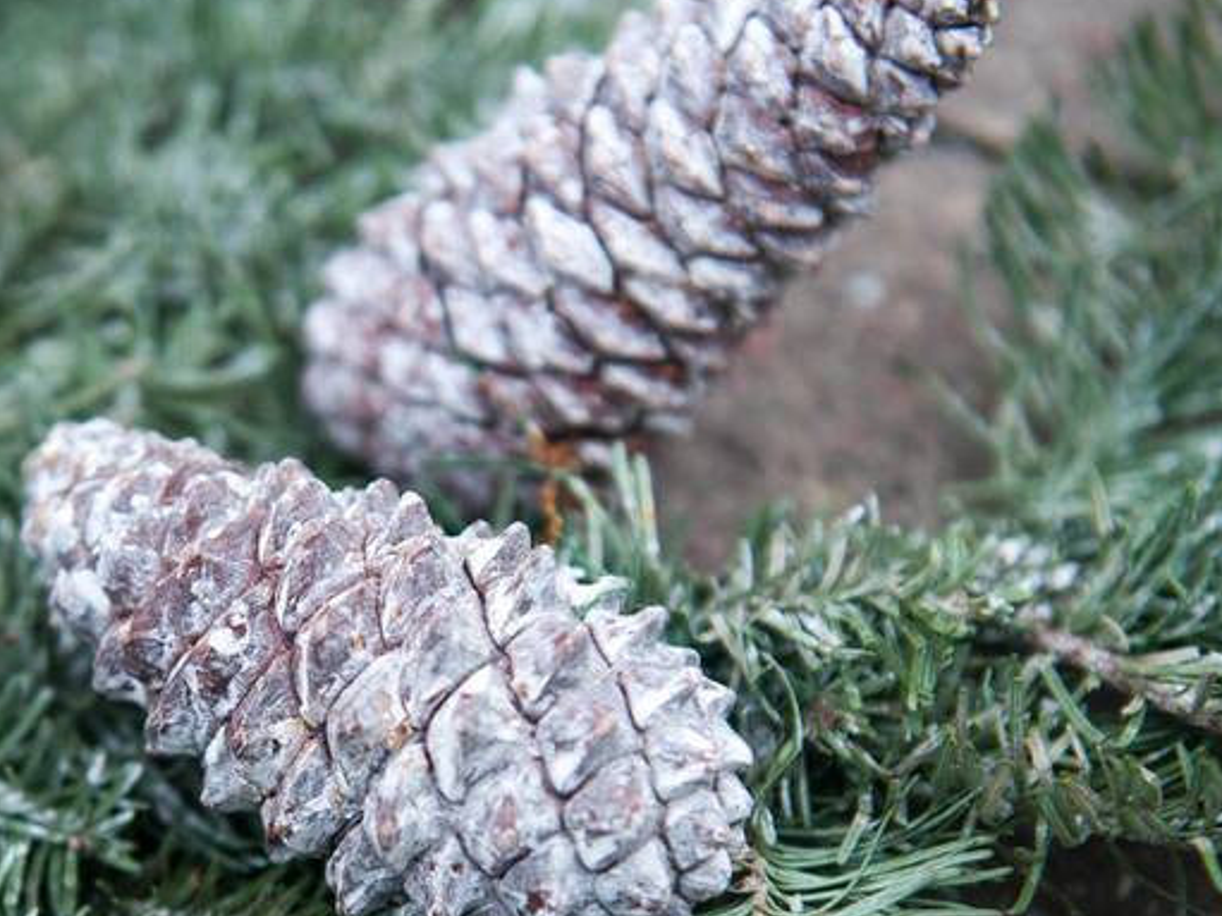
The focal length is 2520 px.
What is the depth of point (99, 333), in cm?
38.1
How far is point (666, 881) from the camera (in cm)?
28.8
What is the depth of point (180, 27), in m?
0.412
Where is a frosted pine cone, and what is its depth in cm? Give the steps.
Pixel: (398, 694)
Endpoints: (29, 486), (728, 874)
Span in pixels = sqrt((728 - 29)^2 + (874 - 486)^2) = 799 px
Real span ≈ 9.3 cm
Distance = focal length * real span / span in pixels = 2520 * 9.3 / 799 = 29.3 cm
